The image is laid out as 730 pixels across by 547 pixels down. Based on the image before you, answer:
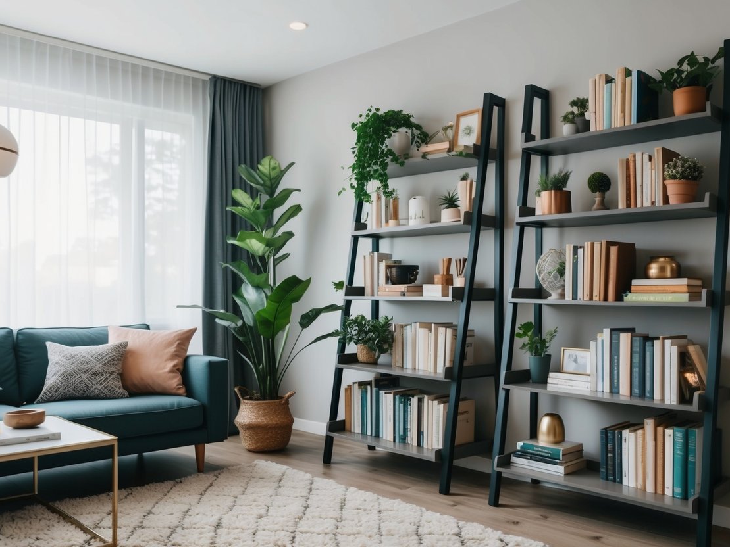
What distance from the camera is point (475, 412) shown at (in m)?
3.72

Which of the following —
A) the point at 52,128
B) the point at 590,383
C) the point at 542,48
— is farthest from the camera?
the point at 52,128

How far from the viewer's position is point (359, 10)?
3744mm

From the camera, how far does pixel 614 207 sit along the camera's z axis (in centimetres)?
321

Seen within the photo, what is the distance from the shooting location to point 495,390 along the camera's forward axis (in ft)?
11.8

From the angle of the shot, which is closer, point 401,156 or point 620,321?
point 620,321

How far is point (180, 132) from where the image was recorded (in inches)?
189

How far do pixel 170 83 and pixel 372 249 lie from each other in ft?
6.22

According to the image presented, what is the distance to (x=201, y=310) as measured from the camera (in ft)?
15.8

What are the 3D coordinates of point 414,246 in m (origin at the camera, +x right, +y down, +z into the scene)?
(0.30, -0.17, 4.11)

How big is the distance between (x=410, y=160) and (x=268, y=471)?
6.16ft

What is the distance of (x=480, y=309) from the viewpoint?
3.75 meters

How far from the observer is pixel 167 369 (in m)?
3.73

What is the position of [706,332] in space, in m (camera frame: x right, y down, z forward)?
(1.46, 0.25, 2.88)

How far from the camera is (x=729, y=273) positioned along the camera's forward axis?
9.33ft

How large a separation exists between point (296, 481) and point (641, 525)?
5.34ft

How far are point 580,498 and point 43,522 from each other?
2.41 metres

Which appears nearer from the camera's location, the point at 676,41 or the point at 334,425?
the point at 676,41

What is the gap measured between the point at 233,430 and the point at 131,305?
114 cm

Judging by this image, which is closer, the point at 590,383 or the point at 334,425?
the point at 590,383

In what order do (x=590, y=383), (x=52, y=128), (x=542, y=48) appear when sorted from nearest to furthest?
(x=590, y=383) < (x=542, y=48) < (x=52, y=128)

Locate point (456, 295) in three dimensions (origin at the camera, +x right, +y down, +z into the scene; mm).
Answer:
(468, 113, 3446)

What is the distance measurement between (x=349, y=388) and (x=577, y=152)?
71.9 inches
